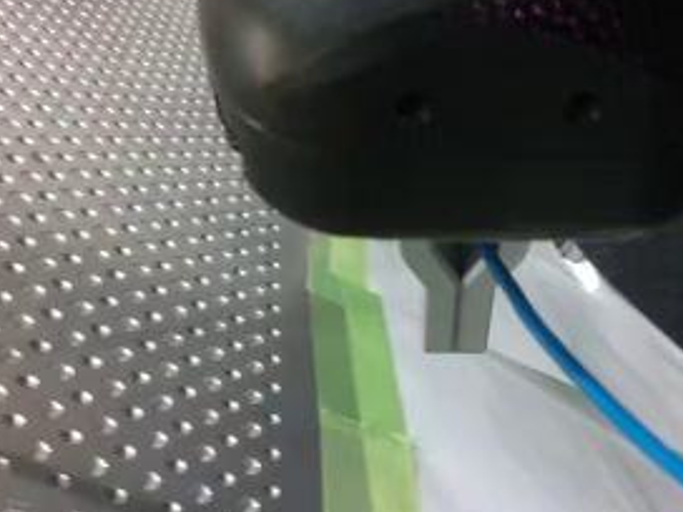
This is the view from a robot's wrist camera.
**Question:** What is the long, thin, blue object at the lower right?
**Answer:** A blue cable or tube

**Question:** How much distance separates the camera from the spot at x=81, y=121 in centimetres? Digits only.
**Answer:** 45.6

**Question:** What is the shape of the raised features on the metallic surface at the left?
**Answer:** Small, rounded bumps

**Question:** Tell me the distance between the camera and the spot at x=179, y=179. (in centimetres) Digits only.
**Answer:** 46.1

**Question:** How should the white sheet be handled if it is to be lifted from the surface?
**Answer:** Any tape holding its edge should be peeled away slowly first, so that the sheet does not tear.

**Question:** what is distance of the spot at x=6, y=6 to the camera
(in centimetres) Digits only.
**Answer:** 51.8

**Question:** Need the closer of the white sheet at x=513, y=468 and the spot at x=64, y=475 to the camera.
**Answer:** spot at x=64, y=475

